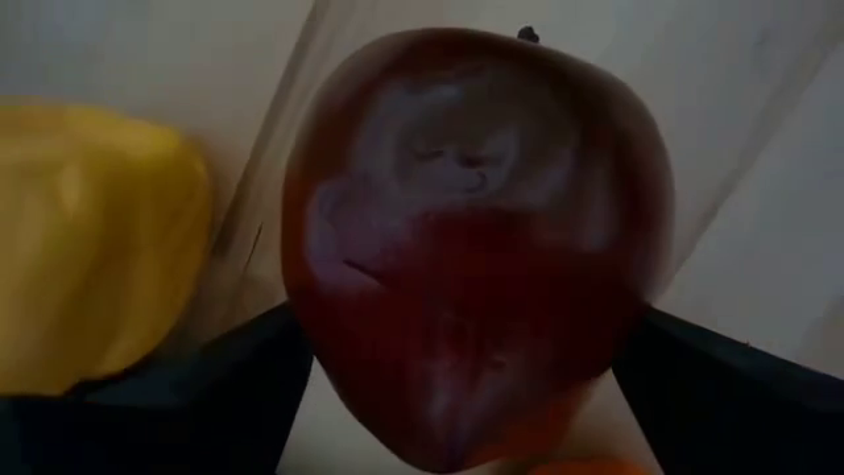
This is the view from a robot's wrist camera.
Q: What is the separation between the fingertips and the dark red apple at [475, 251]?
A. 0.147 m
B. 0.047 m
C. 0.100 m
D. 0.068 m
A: B
